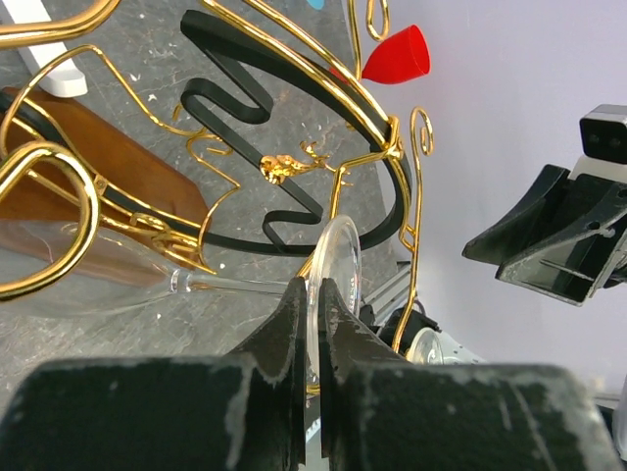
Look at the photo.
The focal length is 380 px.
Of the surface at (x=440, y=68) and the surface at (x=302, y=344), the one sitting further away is the surface at (x=440, y=68).
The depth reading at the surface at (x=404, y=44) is 60.9 cm.
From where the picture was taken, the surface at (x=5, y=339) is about 28.6 cm away.
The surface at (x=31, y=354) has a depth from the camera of 29.8 cm.
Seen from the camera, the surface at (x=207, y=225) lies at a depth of 42.7 cm.
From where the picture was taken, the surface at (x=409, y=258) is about 91.1 cm away.
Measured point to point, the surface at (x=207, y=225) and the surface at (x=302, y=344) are 36.3 cm apart.
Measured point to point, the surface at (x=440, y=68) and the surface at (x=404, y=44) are 18.2 cm apart.
